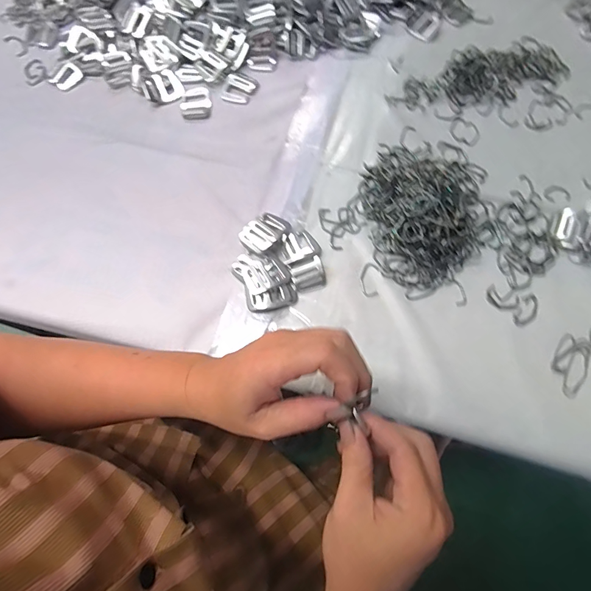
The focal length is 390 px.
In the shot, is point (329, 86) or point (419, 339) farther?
point (329, 86)

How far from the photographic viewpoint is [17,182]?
47.6 cm

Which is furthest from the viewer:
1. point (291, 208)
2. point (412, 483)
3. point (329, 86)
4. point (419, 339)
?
point (329, 86)

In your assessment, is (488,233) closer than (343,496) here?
No

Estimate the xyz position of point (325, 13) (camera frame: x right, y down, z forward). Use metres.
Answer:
(0.038, -0.368, 0.509)

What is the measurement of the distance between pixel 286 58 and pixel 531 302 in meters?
0.423

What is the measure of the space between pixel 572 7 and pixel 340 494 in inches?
26.52

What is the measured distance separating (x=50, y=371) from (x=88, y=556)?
5.46 inches

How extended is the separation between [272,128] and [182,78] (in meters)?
0.139

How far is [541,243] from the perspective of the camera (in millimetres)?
421

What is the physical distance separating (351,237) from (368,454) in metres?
0.250

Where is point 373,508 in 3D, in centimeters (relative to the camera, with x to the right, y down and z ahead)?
(4.5, 12.4, 22.7)

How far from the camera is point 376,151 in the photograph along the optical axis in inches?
18.20

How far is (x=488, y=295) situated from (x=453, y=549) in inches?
44.37

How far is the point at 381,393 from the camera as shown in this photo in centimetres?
38.6

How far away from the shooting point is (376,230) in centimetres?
43.0

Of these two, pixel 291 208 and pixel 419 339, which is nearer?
pixel 419 339

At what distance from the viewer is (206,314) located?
1.351 feet

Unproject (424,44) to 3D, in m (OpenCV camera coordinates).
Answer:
(0.171, -0.332, 0.517)

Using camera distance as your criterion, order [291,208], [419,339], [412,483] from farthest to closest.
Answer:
[291,208] → [419,339] → [412,483]

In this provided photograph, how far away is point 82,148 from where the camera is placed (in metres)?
0.478

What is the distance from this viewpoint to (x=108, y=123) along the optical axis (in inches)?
19.04

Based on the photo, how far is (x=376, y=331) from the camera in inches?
15.84
